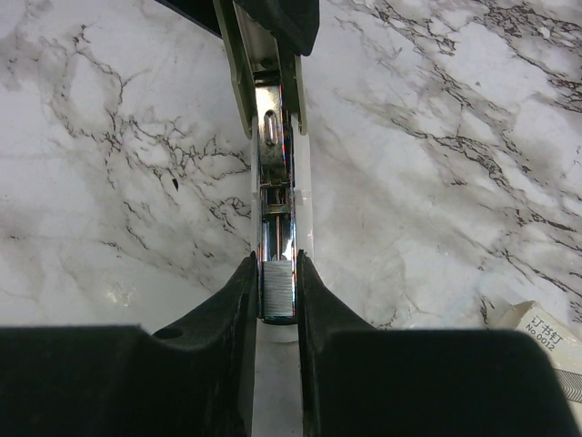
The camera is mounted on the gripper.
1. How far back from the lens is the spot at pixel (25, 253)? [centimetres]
18.0
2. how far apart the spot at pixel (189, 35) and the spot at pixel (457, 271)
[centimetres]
20.2
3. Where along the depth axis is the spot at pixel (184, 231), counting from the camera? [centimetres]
18.0
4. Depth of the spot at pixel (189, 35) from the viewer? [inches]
8.5
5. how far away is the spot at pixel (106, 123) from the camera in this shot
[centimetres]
19.9
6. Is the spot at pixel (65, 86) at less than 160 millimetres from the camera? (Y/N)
N
